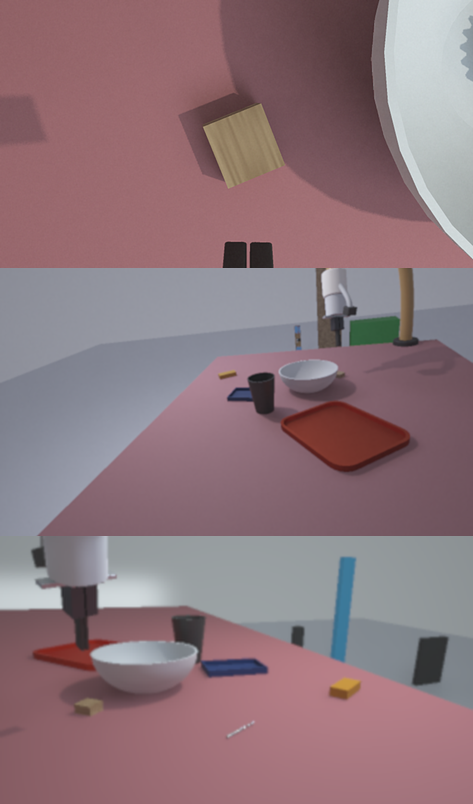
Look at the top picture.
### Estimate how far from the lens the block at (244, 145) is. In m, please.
0.185 m

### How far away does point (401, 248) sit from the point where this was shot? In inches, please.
8.3 in

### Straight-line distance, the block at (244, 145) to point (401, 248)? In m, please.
0.092 m

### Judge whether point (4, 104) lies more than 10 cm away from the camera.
Yes

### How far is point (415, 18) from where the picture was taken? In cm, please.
19.0 cm

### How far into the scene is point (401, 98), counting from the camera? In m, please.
0.188 m

